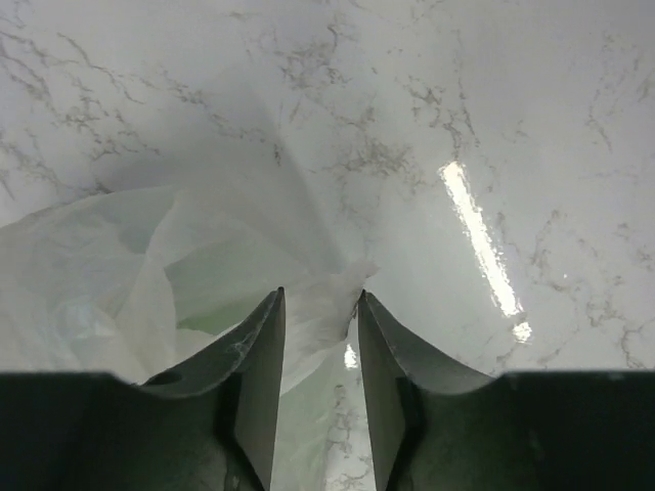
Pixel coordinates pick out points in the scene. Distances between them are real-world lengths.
Measured point to point, the spot at pixel x=553, y=127 and the spot at pixel x=329, y=58 are 13.6 cm apart.
The estimated depth of the spot at pixel x=251, y=38 from the camera is 24.1 cm.
As far as I can tell, the spot at pixel x=329, y=58 is 23.7 cm from the camera.
From the spot at pixel x=220, y=95 to the spot at pixel x=438, y=94 it is 13.5 cm.
From the viewpoint of this photo, the spot at pixel x=553, y=127 is 22.7 cm away.
The distance from the spot at pixel x=251, y=38 to the spot at pixel x=413, y=96 is 10.4 cm.
The distance between the lens and the spot at pixel x=413, y=96 is 23.5 cm.
